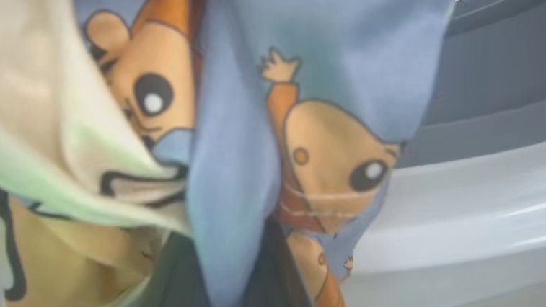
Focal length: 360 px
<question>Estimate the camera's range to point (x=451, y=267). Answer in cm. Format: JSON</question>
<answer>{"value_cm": 19.1}</answer>
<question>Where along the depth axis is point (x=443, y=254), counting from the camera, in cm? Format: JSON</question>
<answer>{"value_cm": 18.4}</answer>
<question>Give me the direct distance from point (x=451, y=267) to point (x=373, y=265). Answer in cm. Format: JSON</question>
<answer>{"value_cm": 3.8}</answer>
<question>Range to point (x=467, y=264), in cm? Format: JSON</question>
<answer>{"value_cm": 18.9}</answer>
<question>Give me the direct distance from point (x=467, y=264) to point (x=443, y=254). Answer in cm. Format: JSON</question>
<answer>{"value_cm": 1.5}</answer>
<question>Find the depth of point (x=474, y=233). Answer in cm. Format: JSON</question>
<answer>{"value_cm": 17.7}</answer>
